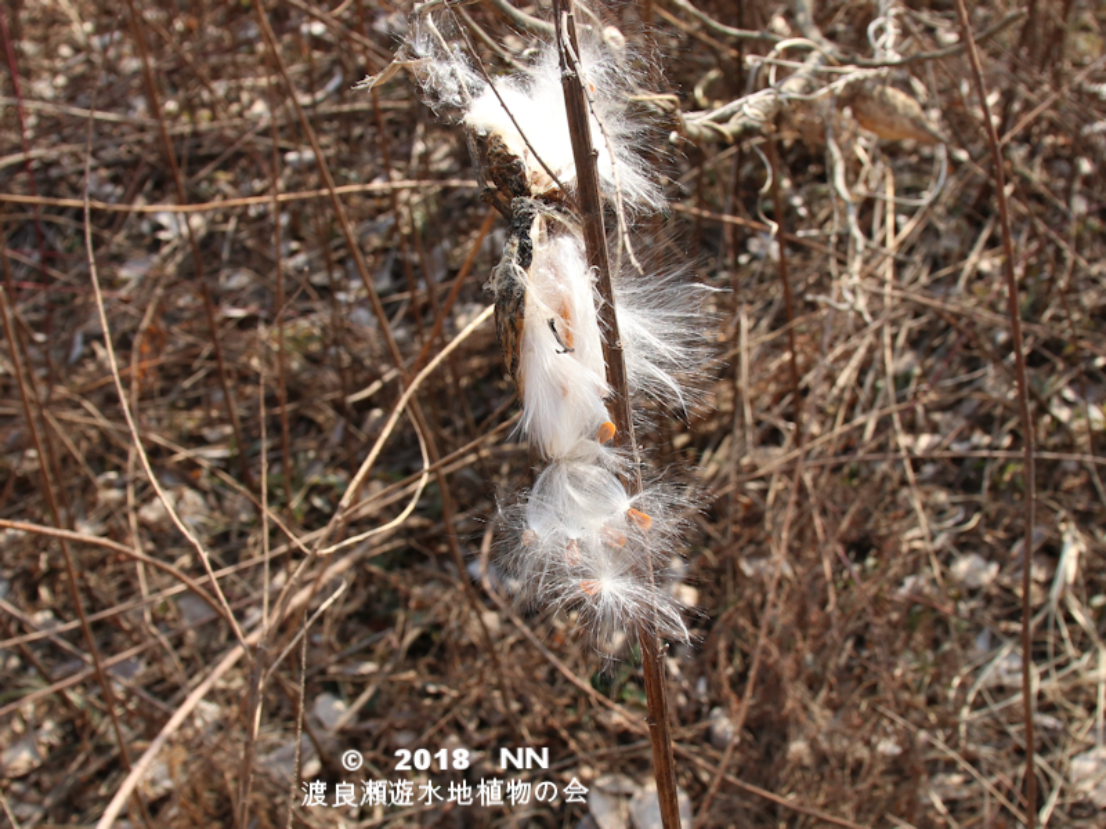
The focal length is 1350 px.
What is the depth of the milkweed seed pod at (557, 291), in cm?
42.6
